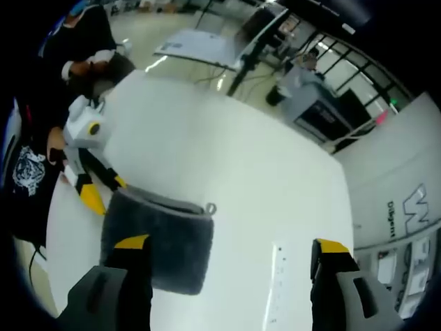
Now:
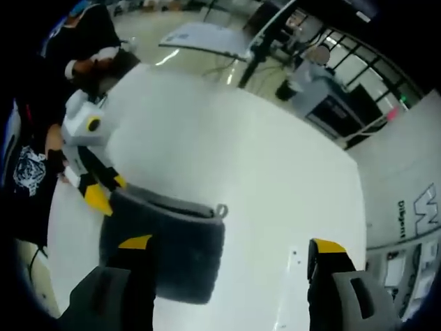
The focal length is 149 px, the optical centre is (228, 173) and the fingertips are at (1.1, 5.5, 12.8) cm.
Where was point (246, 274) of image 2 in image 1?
[235, 267]
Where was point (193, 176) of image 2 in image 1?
[184, 177]
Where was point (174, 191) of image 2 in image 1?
[167, 190]
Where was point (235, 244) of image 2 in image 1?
[224, 239]
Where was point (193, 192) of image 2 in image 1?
[184, 191]
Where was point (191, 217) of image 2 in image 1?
[183, 213]
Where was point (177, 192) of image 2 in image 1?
[169, 191]
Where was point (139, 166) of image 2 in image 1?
[135, 167]
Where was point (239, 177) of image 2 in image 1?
[227, 178]
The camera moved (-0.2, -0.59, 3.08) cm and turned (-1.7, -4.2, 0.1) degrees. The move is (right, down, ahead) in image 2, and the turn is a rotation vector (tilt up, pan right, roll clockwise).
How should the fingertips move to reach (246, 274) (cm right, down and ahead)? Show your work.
Same point in image 1: (235, 267)
Lens distortion: too large to triangulate
Estimated depth ≈ 24.9 cm
Right of the camera ≈ 3.7 cm
Down from the camera ≈ 20.4 cm
Offset = (right, down, depth) - fingertips = (3.7, 20.4, 24.9) - (1.1, 5.5, 12.8) = (2.6, 14.9, 12.1) cm
Is that point where the fingertips would close? no
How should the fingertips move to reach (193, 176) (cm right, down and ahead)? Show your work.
Same point in image 1: (184, 177)
Lens distortion: small
With the camera's turn undone = (184, 177) rotated by (1.7, 4.2, -0.1) degrees = (196, 173)
Shift in x = 196 - 193 = 3 px, too small to triangulate
Estimated depth ≈ 28.6 cm
Right of the camera = (x - centre x) × depth / focal length = (193 - 228) × 28.6 / 149 = -6.7 cm
Down from the camera = (y - centre y) × depth / focal length = (176 - 173) × 28.6 / 149 = 0.6 cm
Offset = (right, down, depth) - fingertips = (-6.7, 0.6, 28.6) - (1.1, 5.5, 12.8) = (-7.8, -4.9, 15.8) cm
Is that point where the fingertips would close? no
